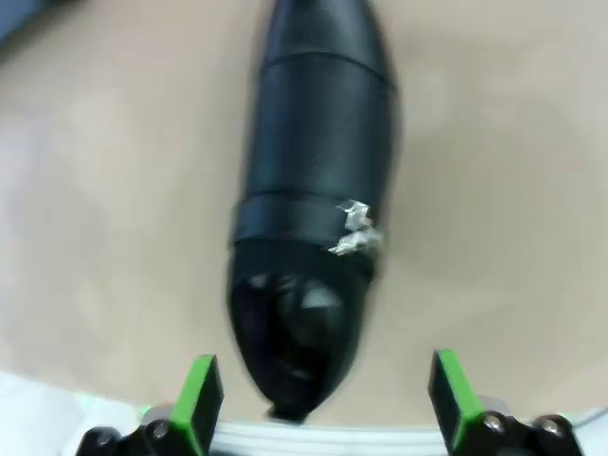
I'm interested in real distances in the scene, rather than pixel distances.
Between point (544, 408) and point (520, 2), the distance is 33 centimetres.
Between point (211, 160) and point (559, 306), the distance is 29 centimetres.
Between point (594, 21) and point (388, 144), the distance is 17 centimetres.
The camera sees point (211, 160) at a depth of 28 centimetres.
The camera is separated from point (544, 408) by 29 centimetres.
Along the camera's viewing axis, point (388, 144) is 22 centimetres out.
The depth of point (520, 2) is 19 centimetres.
